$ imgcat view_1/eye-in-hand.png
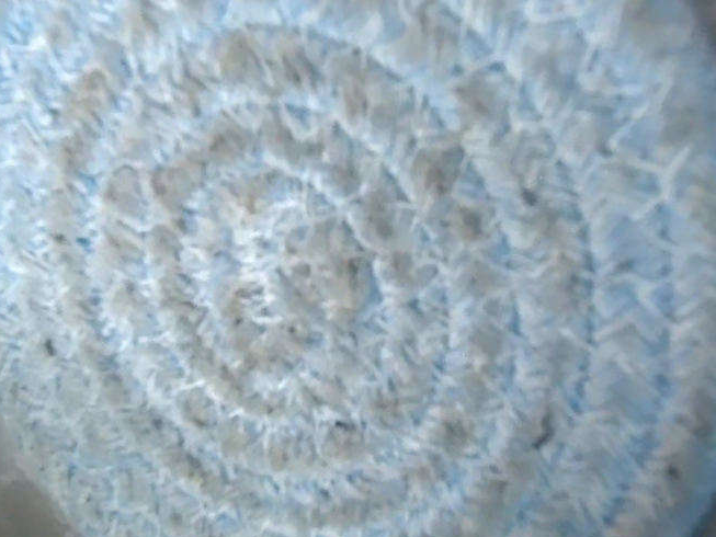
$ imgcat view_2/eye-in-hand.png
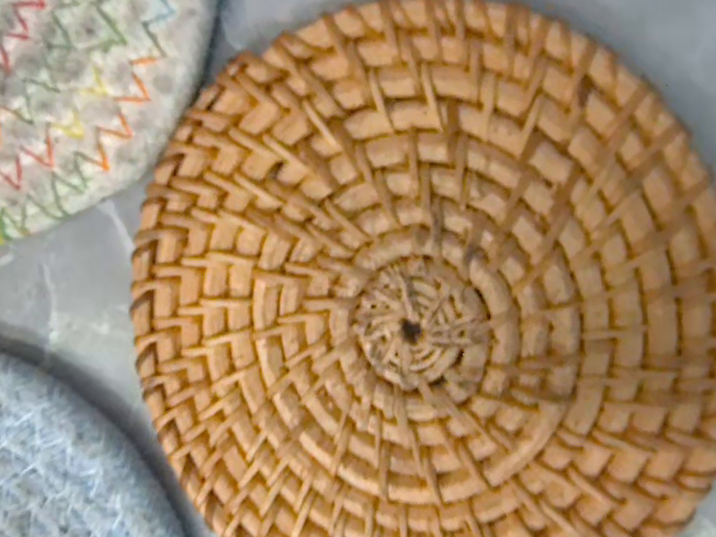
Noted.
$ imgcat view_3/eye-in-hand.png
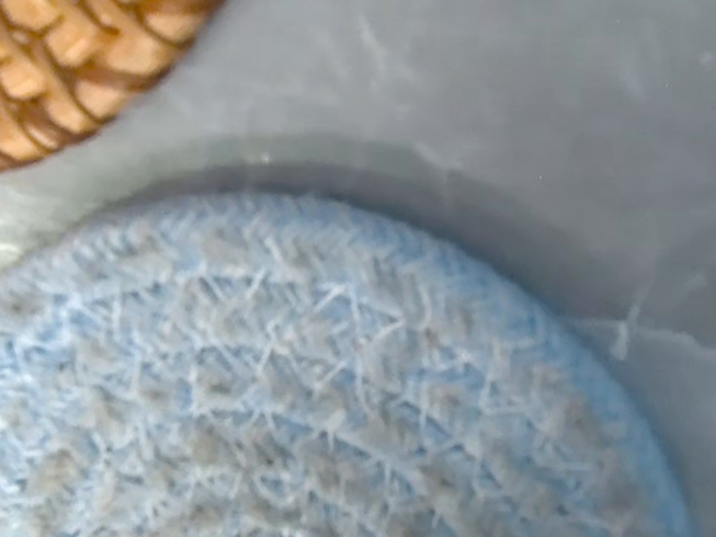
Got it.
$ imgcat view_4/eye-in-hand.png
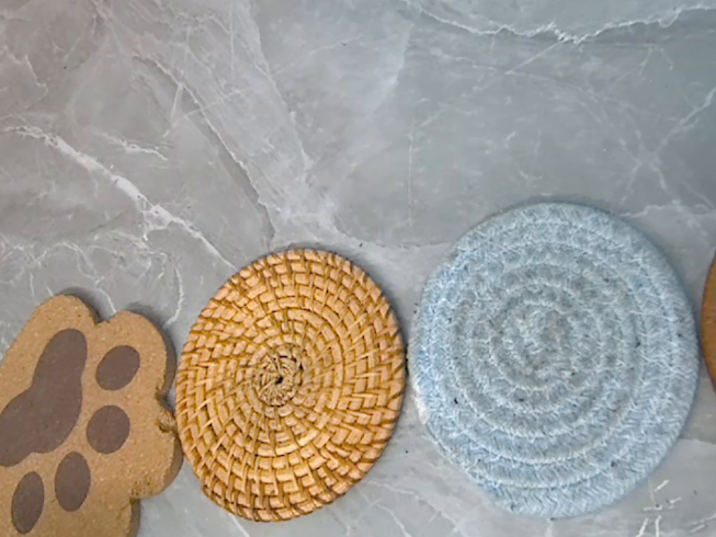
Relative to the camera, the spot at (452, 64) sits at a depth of 33.0 cm.
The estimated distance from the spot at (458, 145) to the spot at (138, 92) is 18.9 cm.
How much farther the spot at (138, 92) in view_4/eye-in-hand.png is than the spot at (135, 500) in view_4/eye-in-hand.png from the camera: 8.7 cm.
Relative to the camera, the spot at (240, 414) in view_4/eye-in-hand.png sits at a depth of 31.1 cm.
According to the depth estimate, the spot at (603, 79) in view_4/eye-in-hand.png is 29.8 cm from the camera.
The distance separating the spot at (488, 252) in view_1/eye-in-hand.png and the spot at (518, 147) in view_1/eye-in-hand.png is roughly 1.1 cm.
